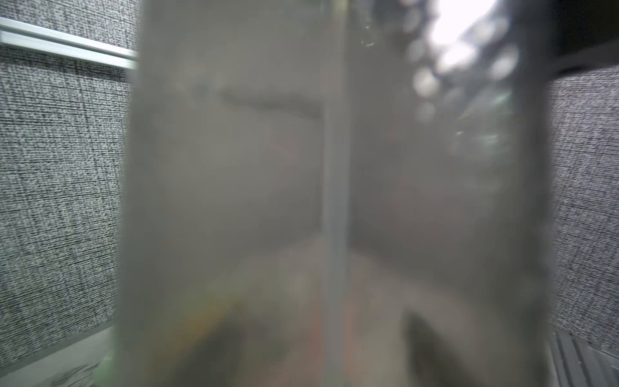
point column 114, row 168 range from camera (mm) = 407
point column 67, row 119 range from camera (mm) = 349
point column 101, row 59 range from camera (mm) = 344
